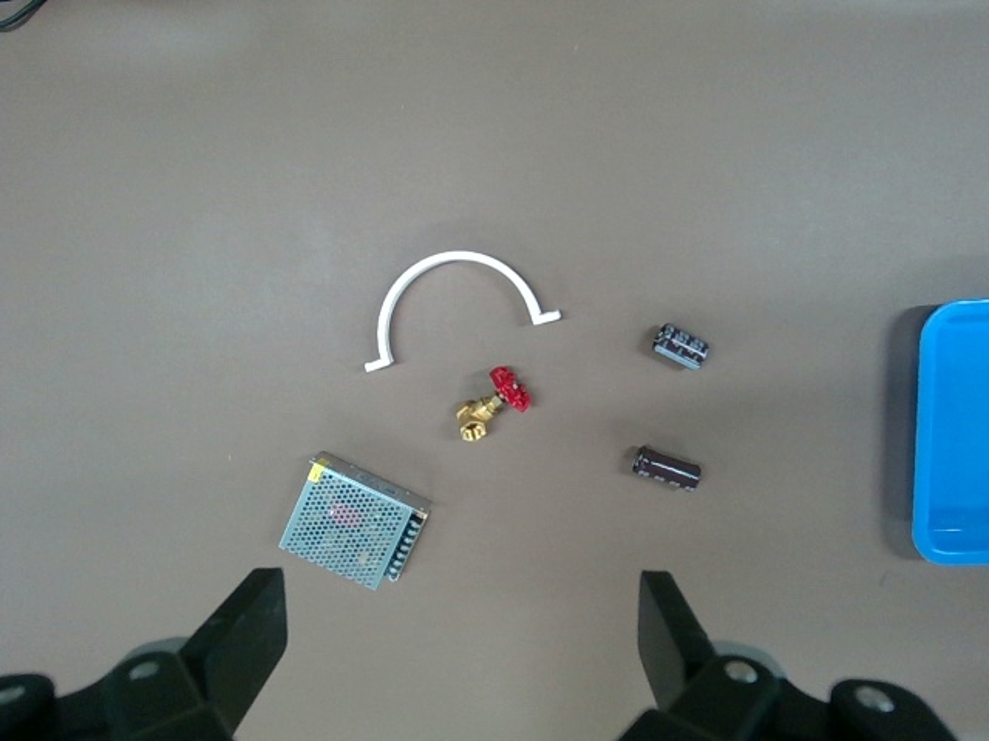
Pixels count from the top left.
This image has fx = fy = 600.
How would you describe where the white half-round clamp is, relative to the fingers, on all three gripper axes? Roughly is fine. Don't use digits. Five centimetres right, eight centimetres up, forty-three centimetres forward
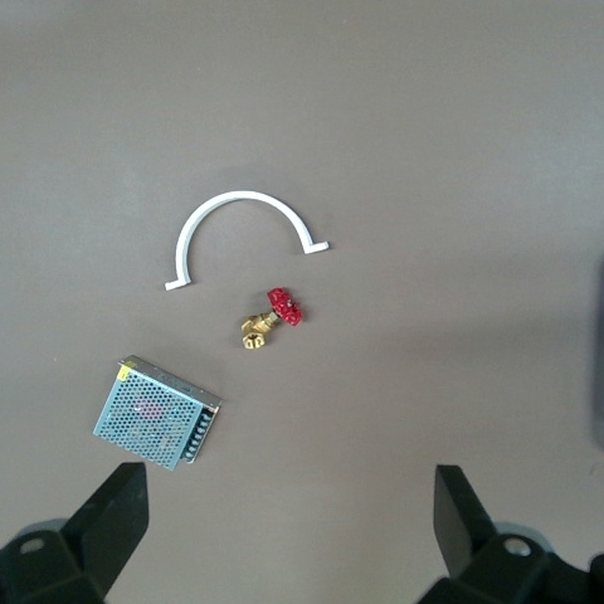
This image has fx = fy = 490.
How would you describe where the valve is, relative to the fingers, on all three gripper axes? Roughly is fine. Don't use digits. Seven centimetres left, zero centimetres up, forty-two centimetres forward
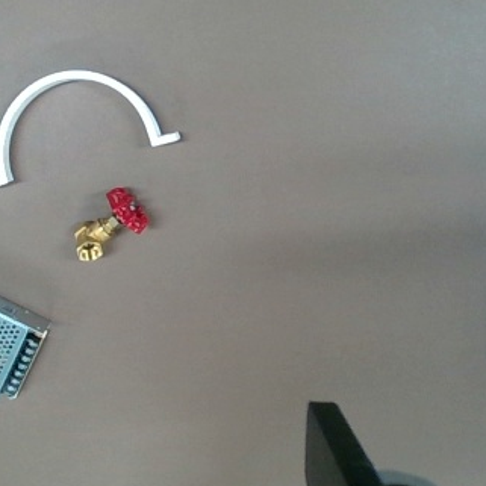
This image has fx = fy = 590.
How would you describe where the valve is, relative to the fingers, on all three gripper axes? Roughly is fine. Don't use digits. Three centimetres left, three centimetres up, forty centimetres forward
